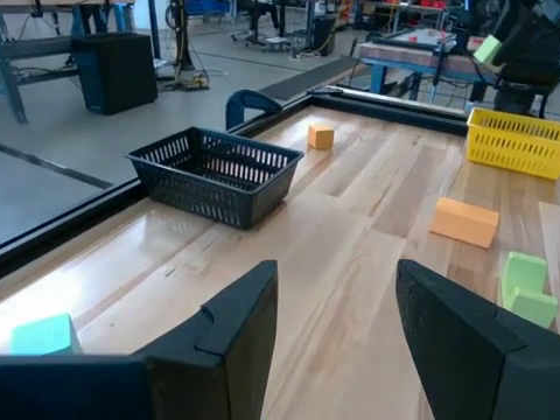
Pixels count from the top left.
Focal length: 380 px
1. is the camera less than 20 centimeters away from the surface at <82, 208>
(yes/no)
No.
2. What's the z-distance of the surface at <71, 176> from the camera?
263 centimeters.
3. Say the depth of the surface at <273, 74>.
478 centimeters.
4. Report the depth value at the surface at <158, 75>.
463 centimeters.
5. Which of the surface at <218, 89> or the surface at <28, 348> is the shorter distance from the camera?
The surface at <28, 348>.
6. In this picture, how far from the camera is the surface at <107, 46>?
345 centimeters.
